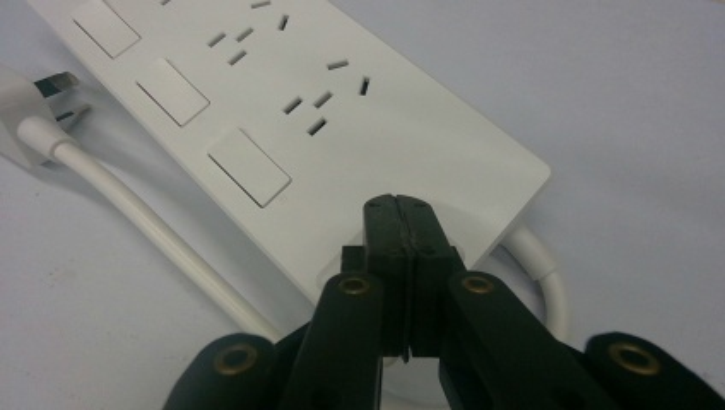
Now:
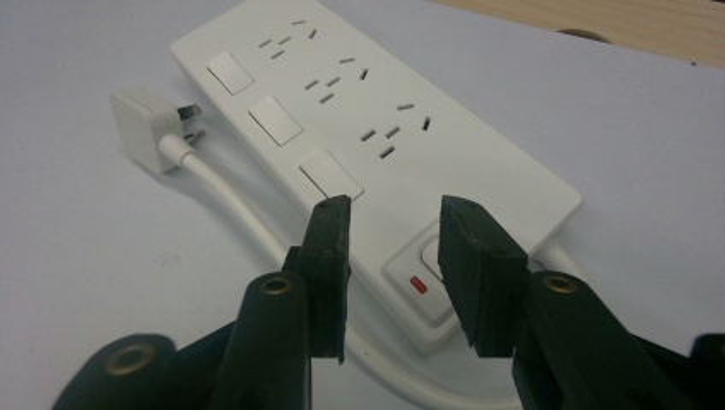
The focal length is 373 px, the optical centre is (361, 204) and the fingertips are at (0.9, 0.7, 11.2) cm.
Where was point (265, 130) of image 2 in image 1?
[160, 106]
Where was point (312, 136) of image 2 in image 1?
[222, 111]
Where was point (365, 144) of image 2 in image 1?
[289, 117]
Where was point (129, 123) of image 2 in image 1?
out of view
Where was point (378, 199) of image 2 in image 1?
[308, 189]
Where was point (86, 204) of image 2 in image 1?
out of view
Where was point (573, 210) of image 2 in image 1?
[541, 188]
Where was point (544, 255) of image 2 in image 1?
[510, 240]
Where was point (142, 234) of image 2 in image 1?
[22, 248]
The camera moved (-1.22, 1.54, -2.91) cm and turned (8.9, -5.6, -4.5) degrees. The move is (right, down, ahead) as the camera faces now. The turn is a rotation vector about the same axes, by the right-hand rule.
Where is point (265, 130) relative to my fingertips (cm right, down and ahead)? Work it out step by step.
Same point in image 1: (160, 106)
Lens distortion: small
Without the rotation = (160, 106) rotated by (-8.9, 5.6, 4.5) degrees = (215, 156)
Shift in x = 215 - 265 = -50 px
Pixels from centre = 215 - 361 = -146 px
Depth = (focal length * move right - pixels from centre * move ahead) / shift = (373 * (-1.22) - (-146) * (-2.91)) / (-50) = (-455.06 - 424.86) / (-50) = -879.92 / (-50) = 17.6 cm
Right of the camera = (x - centre x) * depth / focal length = (265 - 361) * 17.6 / 373 = -4.5 cm
Down from the camera = (y - centre y) * depth / focal length = (130 - 204) * 17.6 / 373 = -3.5 cm
From the fingertips = (right, down, depth) - fingertips = (-4.5, -3.5, 17.6) - (0.9, 0.7, 11.2) = (-5.4, -4.2, 6.4) cm
Is that point where the fingertips would close? no
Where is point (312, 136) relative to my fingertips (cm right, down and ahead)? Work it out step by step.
Same point in image 1: (222, 111)
Lens distortion: small
Without the rotation = (222, 111) rotated by (-8.9, 5.6, 4.5) degrees = (270, 164)
Shift in x = 270 - 312 = -42 px
Pixels from centre = 270 - 361 = -91 px
Depth = (focal length * move right - pixels from centre * move ahead) / shift = (373 * (-1.22) - (-91) * (-2.91)) / (-42) = (-455.06 - 264.81) / (-42) = -719.87 / (-42) = 17.1 cm
Right of the camera = (x - centre x) * depth / focal length = (312 - 361) * 17.1 / 373 = -2.2 cm
Down from the camera = (y - centre y) * depth / focal length = (136 - 204) * 17.1 / 373 = -3.1 cm
From the fingertips = (right, down, depth) - fingertips = (-2.2, -3.1, 17.1) - (0.9, 0.7, 11.2) = (-3.1, -3.8, 5.9) cm
Is that point where the fingertips would close? no
